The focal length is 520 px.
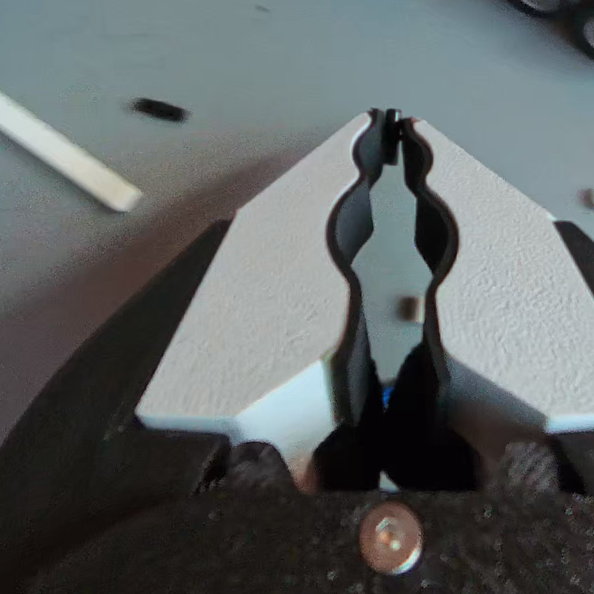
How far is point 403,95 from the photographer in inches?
6.83

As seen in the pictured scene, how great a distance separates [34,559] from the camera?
65mm

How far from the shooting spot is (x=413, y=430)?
0.554 ft

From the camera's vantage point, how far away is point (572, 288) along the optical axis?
0.08 meters

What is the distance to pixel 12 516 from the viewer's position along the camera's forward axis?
2.69 inches

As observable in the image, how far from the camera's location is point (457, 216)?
91 mm

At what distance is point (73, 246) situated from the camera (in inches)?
7.59

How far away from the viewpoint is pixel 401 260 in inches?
6.81

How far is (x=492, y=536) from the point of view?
0.175 feet
